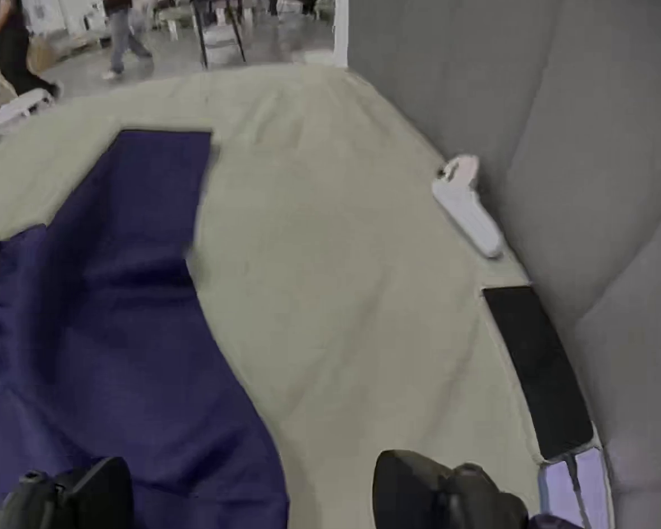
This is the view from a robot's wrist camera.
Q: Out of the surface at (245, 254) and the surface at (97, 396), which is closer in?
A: The surface at (97, 396) is closer.
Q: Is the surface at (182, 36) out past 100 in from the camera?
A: yes
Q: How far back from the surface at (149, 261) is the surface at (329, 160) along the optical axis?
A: Roughly 5.8 in farther from the camera.
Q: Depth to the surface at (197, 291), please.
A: Looks like 9.1 in.
